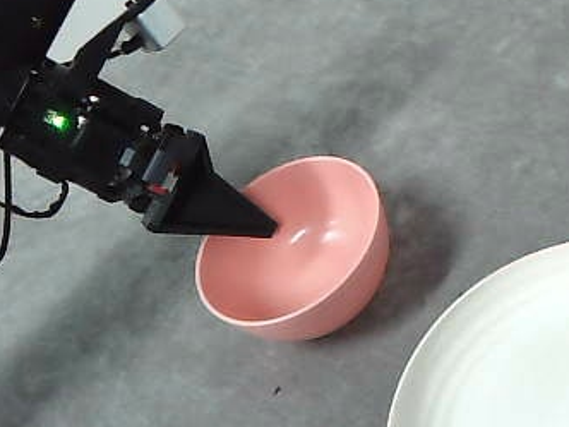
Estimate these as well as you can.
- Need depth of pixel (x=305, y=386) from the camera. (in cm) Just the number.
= 44.6
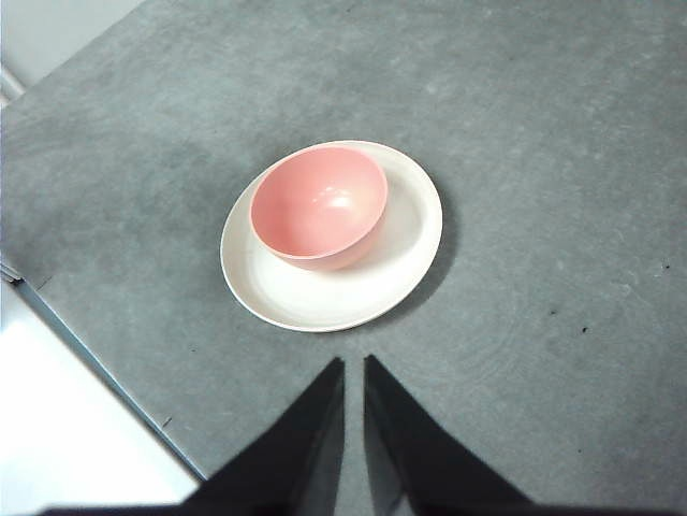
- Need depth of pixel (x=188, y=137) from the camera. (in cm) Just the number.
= 57.4
